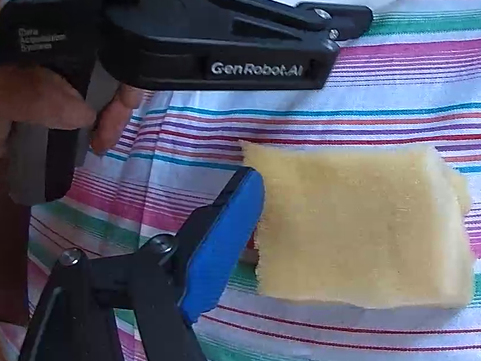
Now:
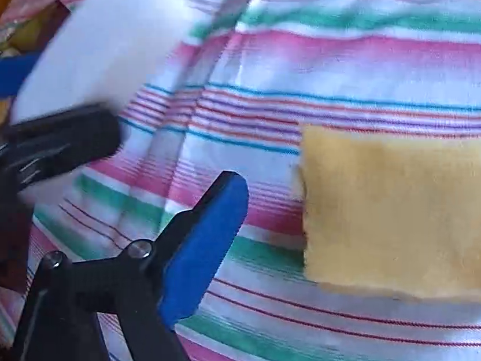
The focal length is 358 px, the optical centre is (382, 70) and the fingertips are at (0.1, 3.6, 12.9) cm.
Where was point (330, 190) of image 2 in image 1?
[279, 206]
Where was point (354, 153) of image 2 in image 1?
[300, 169]
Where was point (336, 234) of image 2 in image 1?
[287, 248]
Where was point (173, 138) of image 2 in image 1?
[142, 164]
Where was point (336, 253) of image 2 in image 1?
[288, 268]
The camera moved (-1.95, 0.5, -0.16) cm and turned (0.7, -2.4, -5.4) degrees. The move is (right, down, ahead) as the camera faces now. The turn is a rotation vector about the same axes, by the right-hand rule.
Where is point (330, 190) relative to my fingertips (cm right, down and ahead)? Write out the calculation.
Match in image 1: (279, 206)
Lens distortion: too large to triangulate
Estimated depth: about 12.2 cm
Right of the camera: about -1.8 cm
Down from the camera: about 4.3 cm
Offset = (right, down, depth) - fingertips = (-1.8, 4.3, 12.2) - (0.1, 3.6, 12.9) = (-1.9, 0.7, -0.7) cm
If I closed now, would that point be between the fingertips? yes
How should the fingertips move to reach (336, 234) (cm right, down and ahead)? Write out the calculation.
Match in image 1: (287, 248)
Lens distortion: too large to triangulate
Estimated depth: about 11.6 cm
Right of the camera: about -1.6 cm
Down from the camera: about 5.8 cm
Offset = (right, down, depth) - fingertips = (-1.6, 5.8, 11.6) - (0.1, 3.6, 12.9) = (-1.7, 2.2, -1.3) cm
If I closed now, would that point be between the fingertips? maybe
